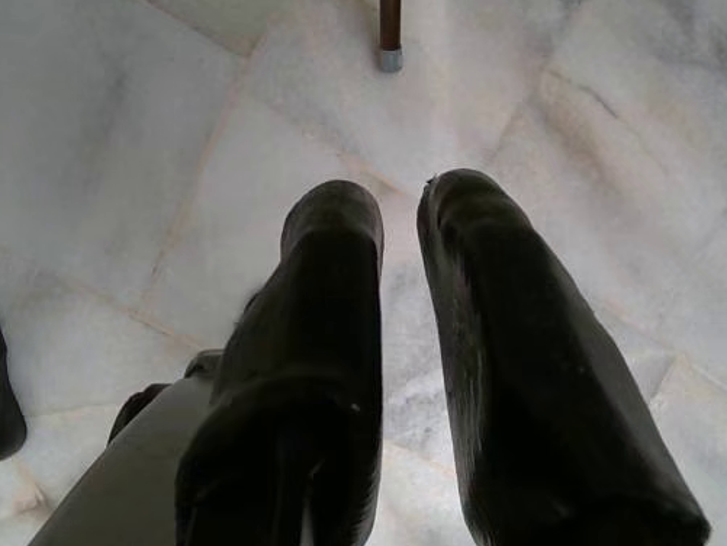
> What depth does the camera see the pale tiled floor @ (95,134) at?
0.607 metres.
> What's the z-distance of the surface at (302,92) from the camera?
0.623 metres.
> Report the depth value at the surface at (658,378).
0.702 metres.
> Is the surface at (39,93) at less than 0.3 metres from the camera? Yes or no?
No.
